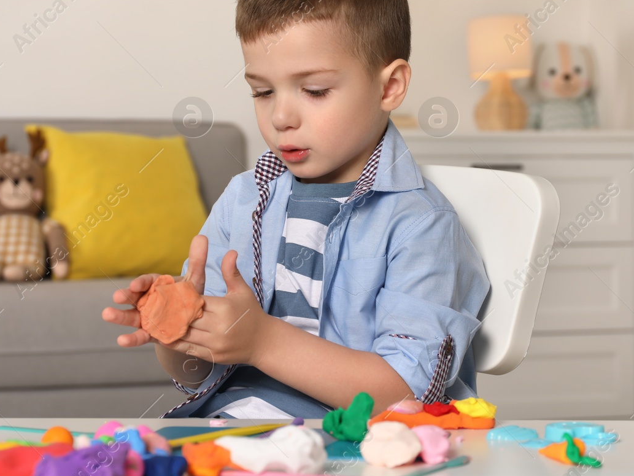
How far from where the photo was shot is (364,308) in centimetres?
85

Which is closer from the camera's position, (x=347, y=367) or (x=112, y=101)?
(x=347, y=367)

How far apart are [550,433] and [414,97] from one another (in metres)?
2.35

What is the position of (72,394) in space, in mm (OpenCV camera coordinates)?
(-523, 334, 1855)

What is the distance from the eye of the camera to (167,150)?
2350 mm

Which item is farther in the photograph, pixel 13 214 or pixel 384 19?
pixel 13 214

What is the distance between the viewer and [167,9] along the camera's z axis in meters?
2.68

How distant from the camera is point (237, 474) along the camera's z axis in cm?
45

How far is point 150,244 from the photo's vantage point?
216cm

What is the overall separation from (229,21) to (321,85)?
1.96 meters

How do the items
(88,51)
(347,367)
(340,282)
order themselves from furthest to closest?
(88,51)
(340,282)
(347,367)

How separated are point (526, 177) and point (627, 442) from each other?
0.35m

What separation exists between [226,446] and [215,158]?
2.08 m

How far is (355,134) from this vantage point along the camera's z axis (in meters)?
0.87

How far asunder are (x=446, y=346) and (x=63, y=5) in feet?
7.17

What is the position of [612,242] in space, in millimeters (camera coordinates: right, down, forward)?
(816, 12, 2405)

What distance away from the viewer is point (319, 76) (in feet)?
2.73

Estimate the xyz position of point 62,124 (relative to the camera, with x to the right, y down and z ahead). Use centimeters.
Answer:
(-72, -32, 247)

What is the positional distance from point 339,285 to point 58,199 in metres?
1.50

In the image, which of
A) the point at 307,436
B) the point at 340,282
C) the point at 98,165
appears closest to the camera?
the point at 307,436

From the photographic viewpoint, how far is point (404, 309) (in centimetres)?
79

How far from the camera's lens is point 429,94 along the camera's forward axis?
2847mm

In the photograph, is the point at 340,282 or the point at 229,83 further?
the point at 229,83
